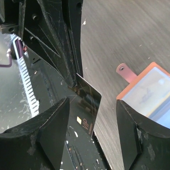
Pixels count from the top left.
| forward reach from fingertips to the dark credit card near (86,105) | 1 cm. |
